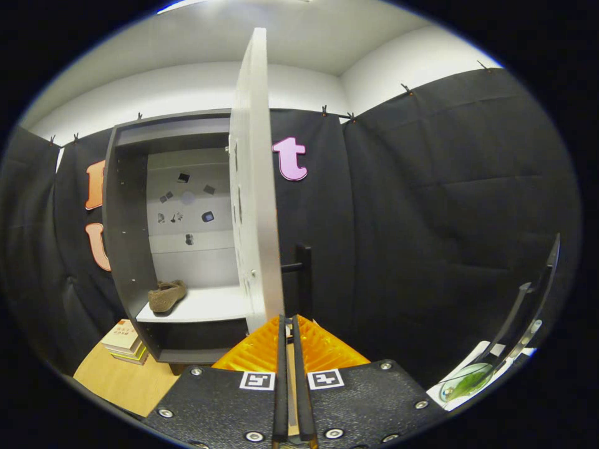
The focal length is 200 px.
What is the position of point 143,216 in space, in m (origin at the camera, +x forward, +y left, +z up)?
(0.575, 0.551, 0.042)

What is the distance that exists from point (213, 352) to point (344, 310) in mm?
844

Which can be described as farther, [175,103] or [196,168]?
[175,103]

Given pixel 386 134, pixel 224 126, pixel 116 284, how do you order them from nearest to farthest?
pixel 116 284, pixel 224 126, pixel 386 134

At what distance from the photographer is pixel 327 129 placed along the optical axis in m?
1.109

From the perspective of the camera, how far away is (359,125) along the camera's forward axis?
43.45 inches

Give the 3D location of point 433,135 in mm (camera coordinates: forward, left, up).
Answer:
(706, -630, 475)

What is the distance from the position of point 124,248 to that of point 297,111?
3.866 feet

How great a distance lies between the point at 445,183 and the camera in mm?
718

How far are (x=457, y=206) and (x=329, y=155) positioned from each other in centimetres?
74.8

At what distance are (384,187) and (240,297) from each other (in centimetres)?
92.6

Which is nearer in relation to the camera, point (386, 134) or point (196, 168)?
point (196, 168)

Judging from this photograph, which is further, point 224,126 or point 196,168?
point 196,168

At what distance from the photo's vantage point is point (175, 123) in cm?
42.2

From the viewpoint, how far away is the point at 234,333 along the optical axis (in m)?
0.624

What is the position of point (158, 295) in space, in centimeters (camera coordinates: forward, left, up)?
(41.2, 36.8, -21.1)

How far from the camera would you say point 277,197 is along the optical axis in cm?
100.8

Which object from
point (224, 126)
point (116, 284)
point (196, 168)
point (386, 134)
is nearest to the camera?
point (116, 284)

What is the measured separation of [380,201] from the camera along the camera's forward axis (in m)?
1.053

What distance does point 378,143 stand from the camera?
101.8 cm

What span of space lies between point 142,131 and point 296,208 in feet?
2.629

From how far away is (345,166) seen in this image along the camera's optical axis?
1.130m

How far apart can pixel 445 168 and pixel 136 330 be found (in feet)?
4.326
